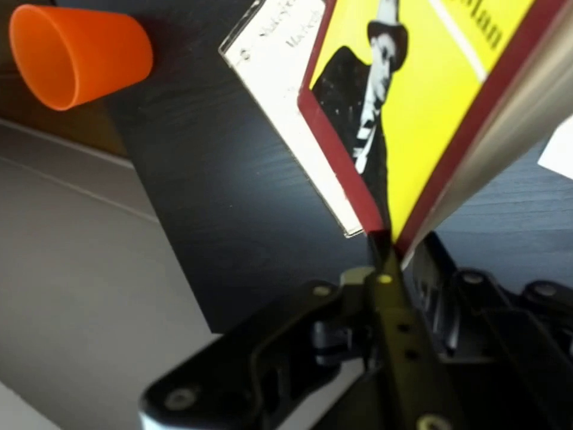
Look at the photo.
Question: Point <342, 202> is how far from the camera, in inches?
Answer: Point <342, 202> sits about 13 in away.

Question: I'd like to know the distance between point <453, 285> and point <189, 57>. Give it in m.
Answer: 0.33 m or so.

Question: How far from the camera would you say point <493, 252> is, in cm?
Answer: 30 cm.

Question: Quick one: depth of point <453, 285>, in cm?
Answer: Estimated at 12 cm.

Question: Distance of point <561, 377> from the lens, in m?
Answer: Estimated at 0.08 m.

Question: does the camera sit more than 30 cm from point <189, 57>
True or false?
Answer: true

